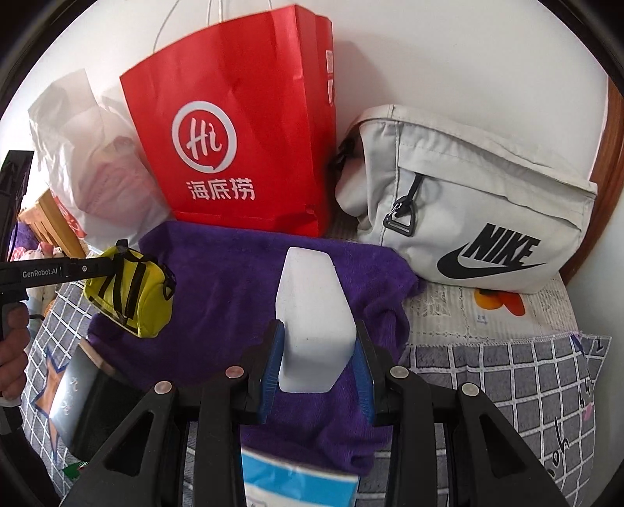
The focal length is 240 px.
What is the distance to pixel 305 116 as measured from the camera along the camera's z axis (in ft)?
0.580

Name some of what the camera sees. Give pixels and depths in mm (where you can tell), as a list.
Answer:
- purple towel [234, 285]: 265 mm
- red paper bag [241, 128]: 190 mm
- dark box [77, 401]
- grey Nike bag [475, 210]: 184 mm
- white foam block [312, 307]: 115 mm
- blue-and-white pack [296, 484]

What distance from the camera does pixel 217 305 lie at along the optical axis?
0.249 meters

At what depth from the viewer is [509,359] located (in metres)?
0.182

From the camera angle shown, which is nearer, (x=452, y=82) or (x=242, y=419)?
(x=242, y=419)

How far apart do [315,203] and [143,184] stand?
0.876 ft

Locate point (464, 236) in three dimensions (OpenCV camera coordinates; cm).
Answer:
(14.1, -2.8, 19.9)

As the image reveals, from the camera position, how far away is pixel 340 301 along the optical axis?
12.2 cm

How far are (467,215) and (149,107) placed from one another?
352 mm

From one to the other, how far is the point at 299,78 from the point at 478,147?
0.166 metres

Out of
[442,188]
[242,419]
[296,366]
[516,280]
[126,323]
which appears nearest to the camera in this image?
[242,419]

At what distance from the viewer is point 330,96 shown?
22.3 cm

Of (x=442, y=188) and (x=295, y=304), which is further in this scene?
(x=442, y=188)

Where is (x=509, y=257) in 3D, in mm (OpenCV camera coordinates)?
(203, -8, 193)

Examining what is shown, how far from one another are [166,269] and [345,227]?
22.6 centimetres

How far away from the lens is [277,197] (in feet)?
0.800

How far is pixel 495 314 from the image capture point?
22.1 centimetres

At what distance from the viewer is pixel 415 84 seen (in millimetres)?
218
